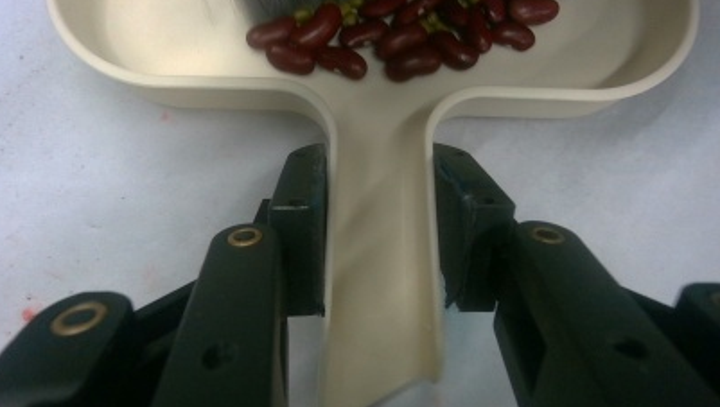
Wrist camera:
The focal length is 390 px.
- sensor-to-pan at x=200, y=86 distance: 0.088 m.
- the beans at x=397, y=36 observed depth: 0.108 m.
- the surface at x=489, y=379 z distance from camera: 0.107 m.
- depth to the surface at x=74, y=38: 0.091 m.
